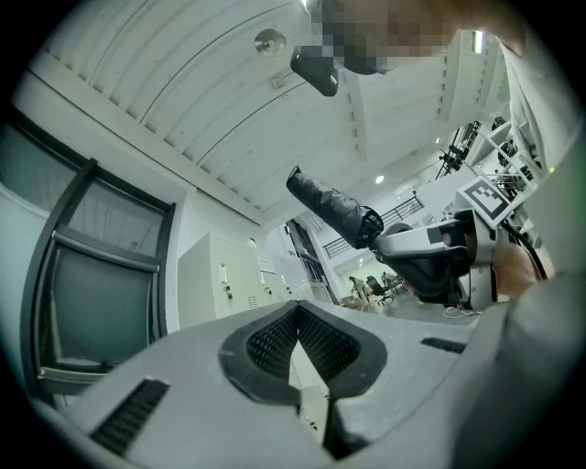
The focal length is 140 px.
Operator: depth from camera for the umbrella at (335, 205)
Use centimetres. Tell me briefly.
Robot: The umbrella at (335, 205) is at a depth of 21.5 cm.
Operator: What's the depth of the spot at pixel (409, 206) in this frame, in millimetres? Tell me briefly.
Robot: The camera sees the spot at pixel (409, 206) at a depth of 5792 mm.
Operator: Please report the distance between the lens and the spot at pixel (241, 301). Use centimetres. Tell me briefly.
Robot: From the lens, the spot at pixel (241, 301) is about 62.9 cm away.
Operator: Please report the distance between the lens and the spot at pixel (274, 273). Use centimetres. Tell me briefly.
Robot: The distance from the camera to the spot at pixel (274, 273) is 103.8 cm.
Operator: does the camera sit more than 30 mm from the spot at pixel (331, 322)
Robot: Yes
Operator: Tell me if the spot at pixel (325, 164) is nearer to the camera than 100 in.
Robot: Yes
